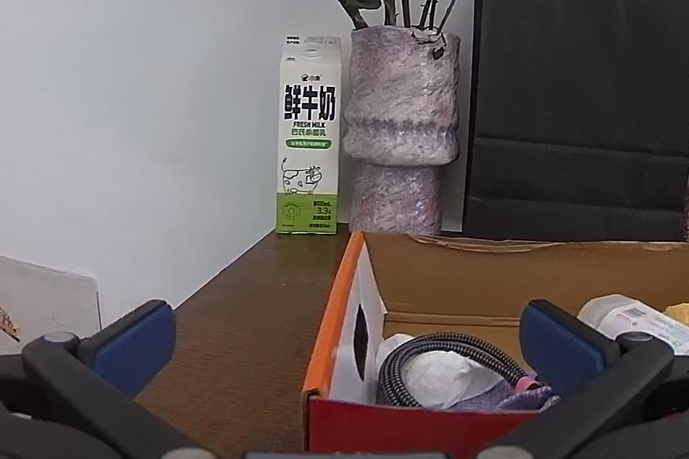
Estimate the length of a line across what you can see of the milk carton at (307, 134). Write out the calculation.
Actual size ≈ 6.9 cm
Opposite edges: (278, 133), (338, 136)
Size in pixels = √((338 - 278)² + (136 - 133)²) = 60 px
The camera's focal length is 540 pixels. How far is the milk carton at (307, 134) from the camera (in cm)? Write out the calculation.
Distance = focal length × actual size / size in pixels = 540 × 6.9 / 60 = 62.1 cm
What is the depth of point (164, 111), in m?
0.763
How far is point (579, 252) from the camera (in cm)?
37.9
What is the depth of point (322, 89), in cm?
61.6
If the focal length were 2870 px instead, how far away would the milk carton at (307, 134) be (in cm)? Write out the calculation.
Distance = focal length × actual size / size in pixels = 2870 × 6.9 / 60 = 330.1 cm
